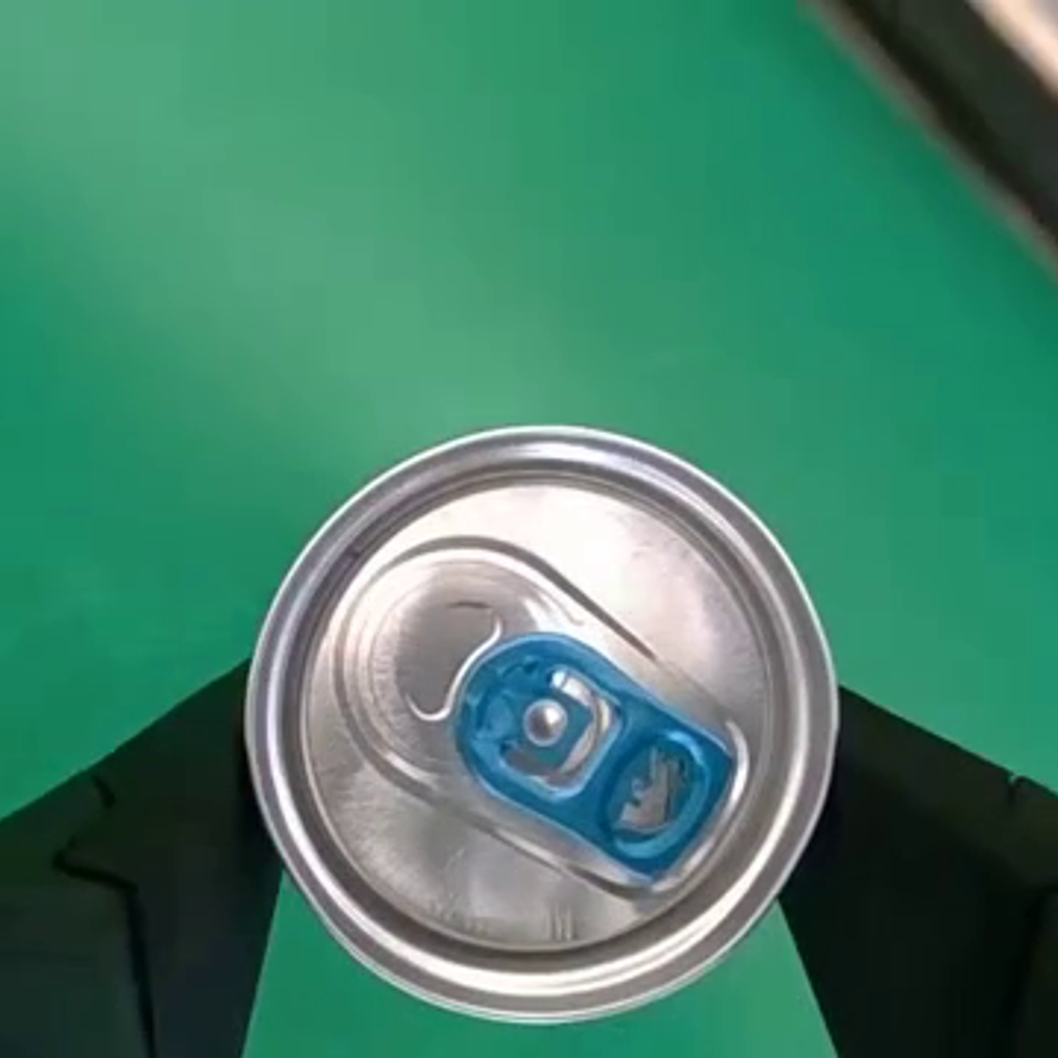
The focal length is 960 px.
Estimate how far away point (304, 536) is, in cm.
27.2
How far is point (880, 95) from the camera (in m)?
0.28
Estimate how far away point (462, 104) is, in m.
0.28
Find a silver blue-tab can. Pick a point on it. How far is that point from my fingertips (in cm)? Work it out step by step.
Where the fingertips would meet: at (517, 697), depth ≈ 10.9 cm
Silver blue-tab can: at (542, 709), depth ≈ 9.0 cm
Ahead = object depth - fingertip depth = 9.0 - 10.9 = -1.9 cm
Right of the fingertips ≈ 0.1 cm
Down from the fingertips ≈ -0.2 cm
Distance = √(ahead² + right² + down²) = √((-1.9)² + 0.1² + (-0.2)²) = 1.9 cm
